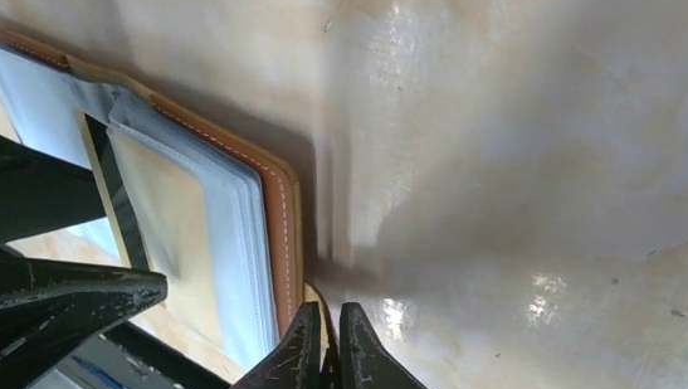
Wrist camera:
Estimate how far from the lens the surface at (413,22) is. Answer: 107 millimeters.
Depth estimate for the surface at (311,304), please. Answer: 144 millimeters.
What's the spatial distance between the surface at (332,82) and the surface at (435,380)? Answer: 95 millimeters.
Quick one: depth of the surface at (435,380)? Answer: 163 millimeters.
